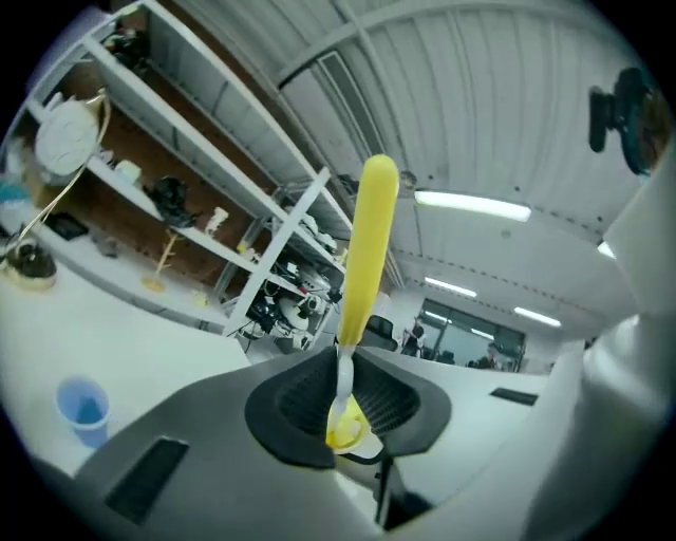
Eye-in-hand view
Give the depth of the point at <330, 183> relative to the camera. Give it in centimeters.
Approximately 215.5 centimeters.
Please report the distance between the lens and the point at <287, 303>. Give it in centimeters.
Approximately 159.0 centimeters.
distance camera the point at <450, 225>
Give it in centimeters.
Approximately 222.1 centimeters.
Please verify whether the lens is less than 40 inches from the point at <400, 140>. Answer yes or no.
No.
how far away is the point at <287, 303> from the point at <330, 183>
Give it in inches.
Approximately 69.0 inches.
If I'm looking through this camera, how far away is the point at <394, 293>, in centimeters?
Approximately 516.9 centimeters.
